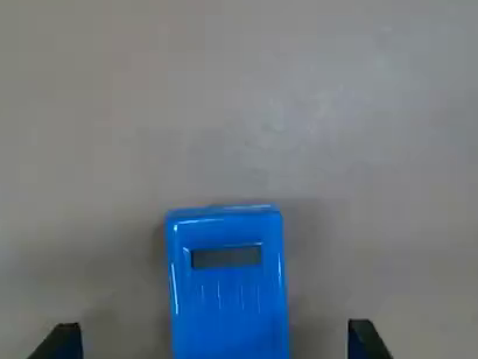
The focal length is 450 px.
What's the approach distance from the fingertips to the blue eraser at column 223, row 304? (Unit: cm)
Looks like 3.7 centimeters.
